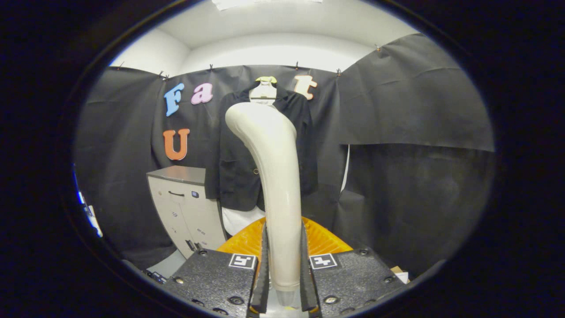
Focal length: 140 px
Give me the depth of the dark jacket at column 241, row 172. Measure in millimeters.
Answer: 551 millimeters
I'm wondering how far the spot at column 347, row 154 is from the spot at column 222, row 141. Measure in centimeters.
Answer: 91.3 centimeters
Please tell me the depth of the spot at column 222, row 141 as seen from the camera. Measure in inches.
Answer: 21.2 inches
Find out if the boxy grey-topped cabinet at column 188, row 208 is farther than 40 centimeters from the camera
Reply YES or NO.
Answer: YES
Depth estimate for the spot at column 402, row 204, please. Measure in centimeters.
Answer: 50.5 centimeters
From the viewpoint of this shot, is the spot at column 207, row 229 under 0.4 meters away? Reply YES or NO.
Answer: NO
